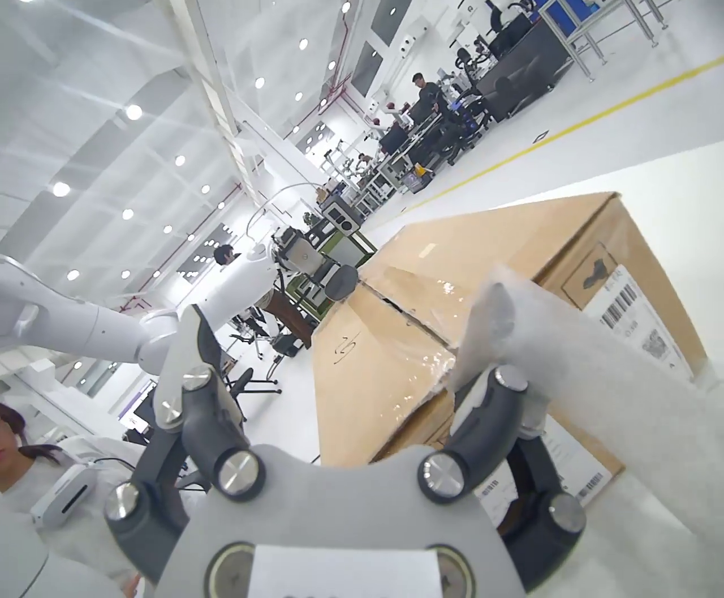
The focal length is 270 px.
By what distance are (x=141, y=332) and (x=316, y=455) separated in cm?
143.2

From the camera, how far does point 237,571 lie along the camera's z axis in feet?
0.150

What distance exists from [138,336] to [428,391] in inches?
22.33

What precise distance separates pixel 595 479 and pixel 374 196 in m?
6.268

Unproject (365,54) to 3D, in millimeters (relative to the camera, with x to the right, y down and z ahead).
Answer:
(360, -4792, 5251)

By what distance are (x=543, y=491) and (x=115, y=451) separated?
110.5 centimetres

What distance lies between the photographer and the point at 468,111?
400.0cm

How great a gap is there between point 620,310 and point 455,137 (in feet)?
16.943

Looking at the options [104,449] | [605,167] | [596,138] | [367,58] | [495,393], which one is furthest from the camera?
[367,58]

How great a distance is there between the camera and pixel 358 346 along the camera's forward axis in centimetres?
26.6

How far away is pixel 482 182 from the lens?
2.727m

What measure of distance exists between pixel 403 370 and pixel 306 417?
82.50 inches

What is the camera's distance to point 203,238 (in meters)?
5.926

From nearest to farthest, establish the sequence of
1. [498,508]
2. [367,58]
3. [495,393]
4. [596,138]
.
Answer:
[495,393] → [498,508] → [596,138] → [367,58]

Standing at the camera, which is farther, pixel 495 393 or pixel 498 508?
pixel 498 508

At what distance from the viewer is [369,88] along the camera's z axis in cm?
549.0

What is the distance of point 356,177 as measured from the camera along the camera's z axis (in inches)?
228.08

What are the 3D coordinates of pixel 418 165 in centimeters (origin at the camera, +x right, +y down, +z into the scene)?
(126.3, -224.5, 480.3)

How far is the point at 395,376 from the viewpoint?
0.607ft

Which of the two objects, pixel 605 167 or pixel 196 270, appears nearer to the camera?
pixel 605 167

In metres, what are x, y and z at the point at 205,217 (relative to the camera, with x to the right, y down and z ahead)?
(-3.153, -1.591, 5.926)

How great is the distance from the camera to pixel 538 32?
2.647 m

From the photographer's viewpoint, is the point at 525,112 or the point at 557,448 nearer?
the point at 557,448
